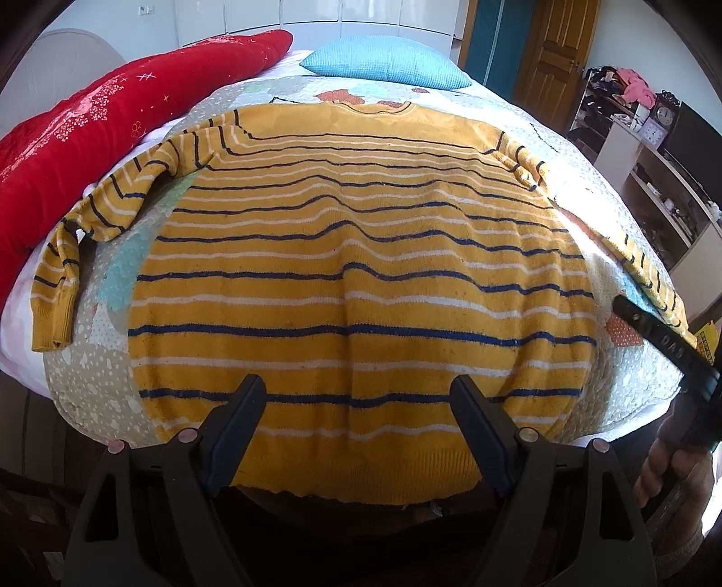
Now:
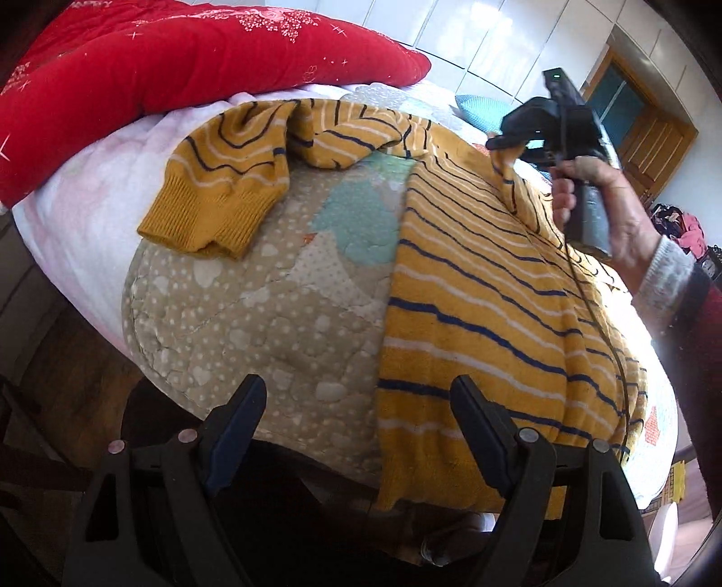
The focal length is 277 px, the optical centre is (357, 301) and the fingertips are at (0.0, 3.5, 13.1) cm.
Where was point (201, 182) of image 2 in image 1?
[53, 298]
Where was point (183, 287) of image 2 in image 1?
[64, 369]
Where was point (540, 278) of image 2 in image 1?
[318, 217]
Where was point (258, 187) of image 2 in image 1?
[65, 291]
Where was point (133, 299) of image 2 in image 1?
[53, 386]
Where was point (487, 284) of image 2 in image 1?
[211, 272]
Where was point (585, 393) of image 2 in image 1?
[360, 348]
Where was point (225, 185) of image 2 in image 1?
[58, 296]
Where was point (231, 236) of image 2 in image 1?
[60, 333]
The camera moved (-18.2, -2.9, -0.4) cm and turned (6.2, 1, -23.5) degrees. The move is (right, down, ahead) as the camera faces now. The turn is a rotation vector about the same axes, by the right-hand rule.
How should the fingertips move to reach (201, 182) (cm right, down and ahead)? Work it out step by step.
Match in image 1: (53, 298)
Lens distortion: too large to triangulate
Depth by eye ≈ 14.5 cm
Right of the camera ≈ -10.0 cm
Down from the camera ≈ -7.6 cm
Offset = (right, down, depth) - fingertips = (-10.0, -7.6, 14.5) - (0.0, 3.5, 13.1) = (-10.0, -11.1, 1.4) cm
Between the fingers? no
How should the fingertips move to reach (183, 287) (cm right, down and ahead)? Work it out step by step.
Match in image 1: (64, 369)
Lens distortion: too large to triangulate
Depth by eye ≈ 13.2 cm
Right of the camera ≈ -9.7 cm
Down from the camera ≈ -0.8 cm
Offset = (right, down, depth) - fingertips = (-9.7, -0.8, 13.2) - (0.0, 3.5, 13.1) = (-9.7, -4.3, 0.1) cm
Between the fingers? no
